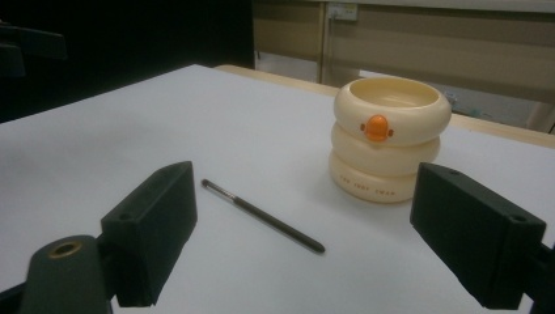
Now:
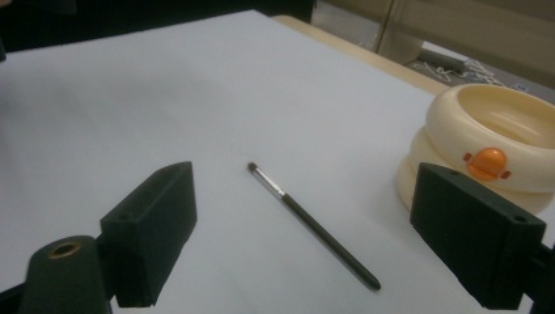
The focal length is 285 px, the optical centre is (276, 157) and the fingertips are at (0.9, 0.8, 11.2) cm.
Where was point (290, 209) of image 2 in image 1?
[242, 208]
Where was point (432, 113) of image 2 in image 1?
[336, 105]
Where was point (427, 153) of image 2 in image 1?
[341, 137]
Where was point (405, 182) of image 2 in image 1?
[333, 167]
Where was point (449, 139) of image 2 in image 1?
[349, 118]
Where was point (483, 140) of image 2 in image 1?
[370, 112]
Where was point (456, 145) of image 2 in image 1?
[354, 122]
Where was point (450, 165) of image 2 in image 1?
[357, 139]
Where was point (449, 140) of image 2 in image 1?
[350, 119]
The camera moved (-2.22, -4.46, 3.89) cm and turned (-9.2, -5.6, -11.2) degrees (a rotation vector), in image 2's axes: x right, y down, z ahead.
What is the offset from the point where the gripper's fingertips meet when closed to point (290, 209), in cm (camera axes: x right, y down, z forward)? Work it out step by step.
Match in image 1: (242, 208)
Lens distortion: small
Without the rotation = (242, 208) rotated by (9.2, 5.6, 11.2) degrees = (266, 157)
Shift in y = 157 − 209 = -52 px
Pixels from centre = 157 − 157 = 0 px
Depth = (focal length × move down − pixels from centre × move ahead) ÷ shift = (285 × (-4.46) − 0 × 3.89) ÷ (-52) = (-1271.1 − 0) ÷ (-52) = -1271.1 ÷ (-52) = 24.4 cm
Right of the camera = (x − centre x) × depth ÷ focal length = (290 − 276) × 24.4 ÷ 285 = 1.2 cm
Down from the camera = (y − centre y) × depth ÷ focal length = (209 − 157) × 24.4 ÷ 285 = 4.5 cm
From the fingertips = (right, down, depth) − fingertips = (1.2, 4.5, 24.4) − (0.9, 0.8, 11.2) = (0.3, 3.7, 13.2) cm
Between the fingers? no
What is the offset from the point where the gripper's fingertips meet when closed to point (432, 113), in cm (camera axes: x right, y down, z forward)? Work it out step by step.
Match in image 1: (336, 105)
Lens distortion: small
Without the rotation = (336, 105) rotated by (9.2, 5.6, 11.2) degrees = (383, 71)
Shift in x = 383 − 432 = -49 px
Pixels from centre = 383 − 276 = 107 px
Depth = (focal length × move right − pixels from centre × move ahead) ÷ shift = (285 × (-2.22) − 107 × 3.89) ÷ (-49) = (-632.7 − 416.23) ÷ (-49) = -1048.93 ÷ (-49) = 21.4 cm
Right of the camera = (x − centre x) × depth ÷ focal length = (432 − 276) × 21.4 ÷ 285 = 11.7 cm
Down from the camera = (y − centre y) × depth ÷ focal length = (113 − 157) × 21.4 ÷ 285 = -3.3 cm
From the fingertips = (right, down, depth) − fingertips = (11.7, -3.3, 21.4) − (0.9, 0.8, 11.2) = (10.8, -4.1, 10.2) cm
Between the fingers? no
